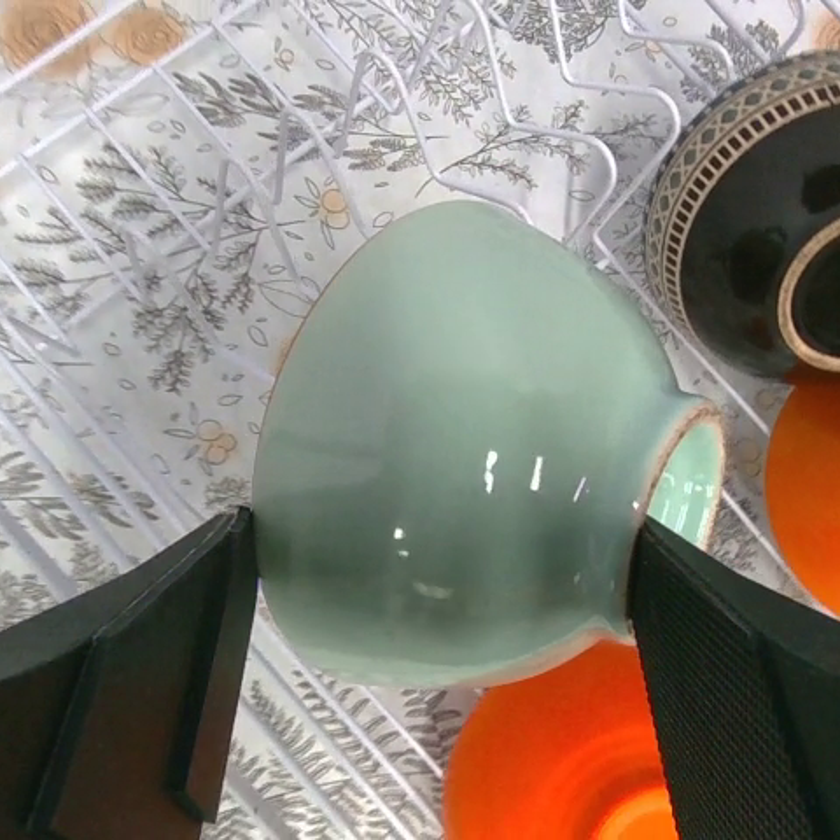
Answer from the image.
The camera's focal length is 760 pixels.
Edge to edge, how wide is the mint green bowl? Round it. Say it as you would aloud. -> Three inches
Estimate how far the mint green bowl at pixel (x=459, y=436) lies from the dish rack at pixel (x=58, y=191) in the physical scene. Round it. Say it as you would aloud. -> Ten inches
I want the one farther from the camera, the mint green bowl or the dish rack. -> The dish rack
